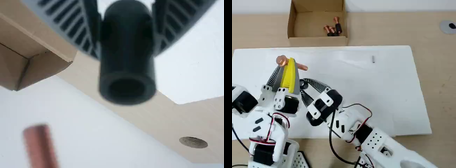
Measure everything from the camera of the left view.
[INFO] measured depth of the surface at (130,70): 10 centimeters
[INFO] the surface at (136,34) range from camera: 11 centimeters
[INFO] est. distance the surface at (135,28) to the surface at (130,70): 3 centimeters
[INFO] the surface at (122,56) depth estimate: 10 centimeters
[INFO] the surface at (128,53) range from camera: 10 centimeters
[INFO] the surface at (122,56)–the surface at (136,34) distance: 2 centimeters
